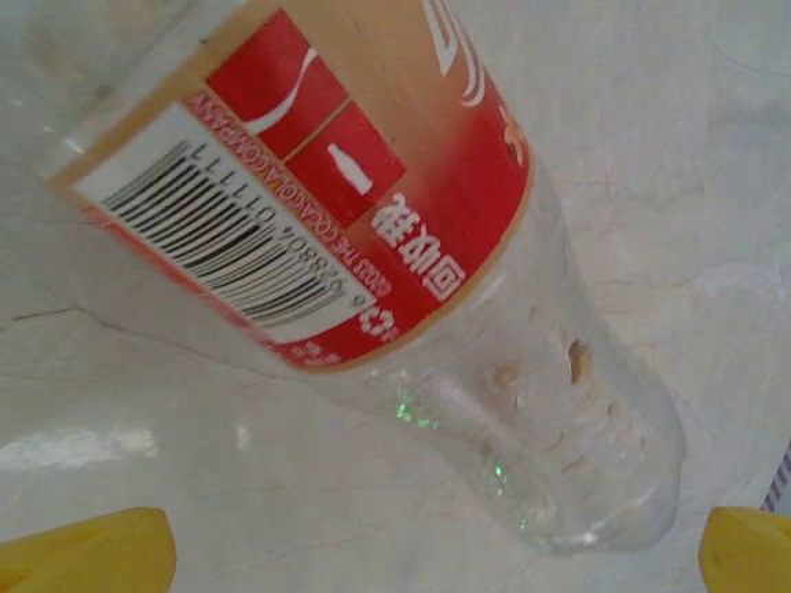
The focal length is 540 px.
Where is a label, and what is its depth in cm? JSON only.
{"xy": [325, 175], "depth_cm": 6.2}
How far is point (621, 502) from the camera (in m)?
0.139
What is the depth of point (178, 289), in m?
0.115
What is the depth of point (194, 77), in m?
0.053
